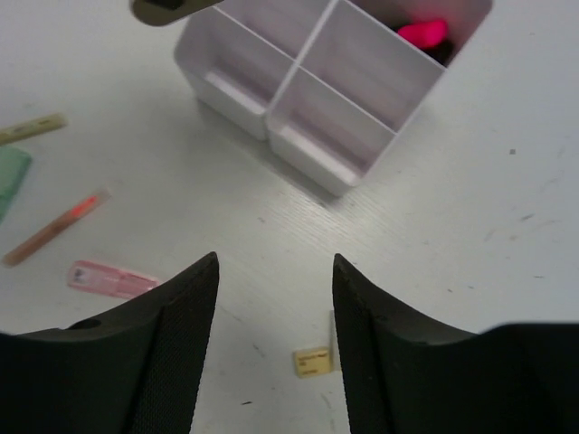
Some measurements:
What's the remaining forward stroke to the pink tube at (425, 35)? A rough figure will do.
approximately 20 cm

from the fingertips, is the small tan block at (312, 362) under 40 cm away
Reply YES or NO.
YES

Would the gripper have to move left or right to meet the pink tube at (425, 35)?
right

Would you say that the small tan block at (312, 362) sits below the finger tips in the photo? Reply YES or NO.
YES

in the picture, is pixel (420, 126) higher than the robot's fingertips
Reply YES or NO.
YES

